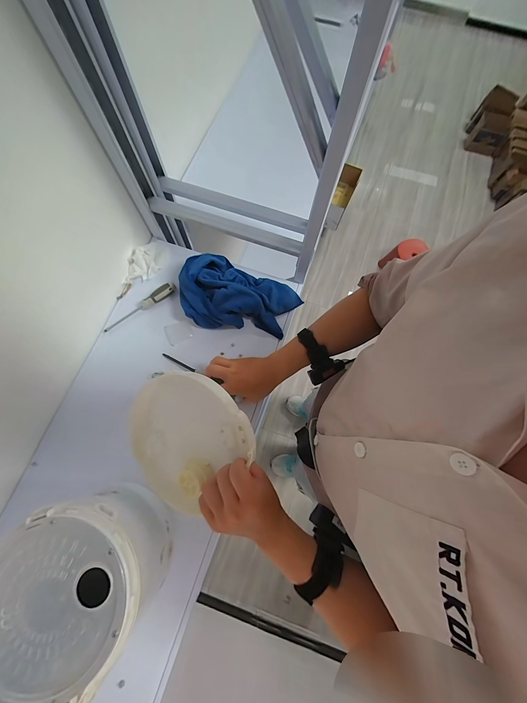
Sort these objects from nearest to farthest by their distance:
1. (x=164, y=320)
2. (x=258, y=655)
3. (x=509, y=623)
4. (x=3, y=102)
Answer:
(x=509, y=623)
(x=3, y=102)
(x=164, y=320)
(x=258, y=655)

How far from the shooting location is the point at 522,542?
0.15 metres

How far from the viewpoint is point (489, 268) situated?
0.22m

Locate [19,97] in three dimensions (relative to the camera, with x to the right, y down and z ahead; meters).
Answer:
(-0.354, -0.367, 0.383)

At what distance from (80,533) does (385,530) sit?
0.36 m

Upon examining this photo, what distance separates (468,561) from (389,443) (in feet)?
0.30

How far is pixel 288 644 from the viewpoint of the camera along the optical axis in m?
1.17

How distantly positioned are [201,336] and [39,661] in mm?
509

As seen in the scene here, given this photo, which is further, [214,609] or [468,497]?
[214,609]

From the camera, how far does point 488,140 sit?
1.90 meters

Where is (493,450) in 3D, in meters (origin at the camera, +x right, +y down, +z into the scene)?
(0.148, 0.064, 0.170)

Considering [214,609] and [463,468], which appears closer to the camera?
[463,468]

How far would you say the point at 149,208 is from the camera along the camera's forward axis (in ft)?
1.96

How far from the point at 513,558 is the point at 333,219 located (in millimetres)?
1687

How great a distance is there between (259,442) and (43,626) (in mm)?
1170

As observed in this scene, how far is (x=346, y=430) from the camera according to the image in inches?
12.75

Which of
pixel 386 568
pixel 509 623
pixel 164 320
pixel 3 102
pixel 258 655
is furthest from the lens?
pixel 258 655

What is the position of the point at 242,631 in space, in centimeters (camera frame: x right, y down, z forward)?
(-9.2, 121.4, 114.4)

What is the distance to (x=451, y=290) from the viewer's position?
0.799 ft

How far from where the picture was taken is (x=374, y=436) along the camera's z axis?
27.2 cm

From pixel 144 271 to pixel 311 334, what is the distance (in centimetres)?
43.6

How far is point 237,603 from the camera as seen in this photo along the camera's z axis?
127.2 cm

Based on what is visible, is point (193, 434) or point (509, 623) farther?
point (193, 434)
